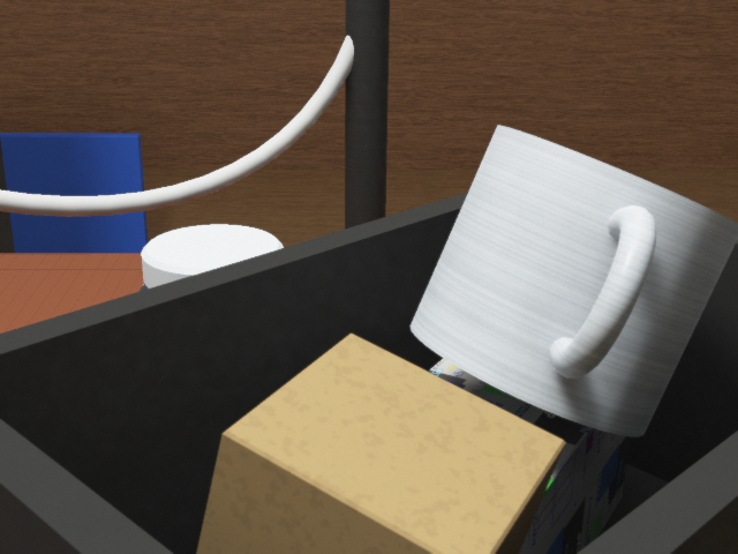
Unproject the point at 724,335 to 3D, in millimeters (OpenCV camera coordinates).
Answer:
(146, 24, 407)

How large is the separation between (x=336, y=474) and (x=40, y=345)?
0.404 ft

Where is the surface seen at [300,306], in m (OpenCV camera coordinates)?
(-0.026, 0.011, 0.378)

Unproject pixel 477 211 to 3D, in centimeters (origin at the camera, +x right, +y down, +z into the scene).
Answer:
(3.6, -2.2, 33.0)

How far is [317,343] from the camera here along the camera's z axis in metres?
0.39

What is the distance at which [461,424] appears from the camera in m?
0.25

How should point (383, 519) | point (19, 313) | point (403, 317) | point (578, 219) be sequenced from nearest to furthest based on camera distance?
point (383, 519), point (578, 219), point (403, 317), point (19, 313)

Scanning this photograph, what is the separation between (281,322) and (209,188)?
155 mm

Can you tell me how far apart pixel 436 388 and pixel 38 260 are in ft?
1.67

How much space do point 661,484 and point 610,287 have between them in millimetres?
206

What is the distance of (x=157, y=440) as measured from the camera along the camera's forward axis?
0.34 m

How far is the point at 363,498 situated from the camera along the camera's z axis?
0.22 metres

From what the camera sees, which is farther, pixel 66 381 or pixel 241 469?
pixel 66 381

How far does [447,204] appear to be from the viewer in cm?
43.6

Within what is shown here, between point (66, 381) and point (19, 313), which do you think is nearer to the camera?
point (66, 381)

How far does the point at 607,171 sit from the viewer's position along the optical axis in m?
0.30

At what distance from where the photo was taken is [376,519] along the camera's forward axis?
0.21m

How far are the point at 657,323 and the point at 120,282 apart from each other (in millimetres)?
440

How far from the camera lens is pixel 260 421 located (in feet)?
0.77

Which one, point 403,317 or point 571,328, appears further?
point 403,317

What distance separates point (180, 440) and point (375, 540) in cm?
15.2

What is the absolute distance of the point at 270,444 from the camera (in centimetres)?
22.8

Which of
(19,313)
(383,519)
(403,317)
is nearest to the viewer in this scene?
(383,519)
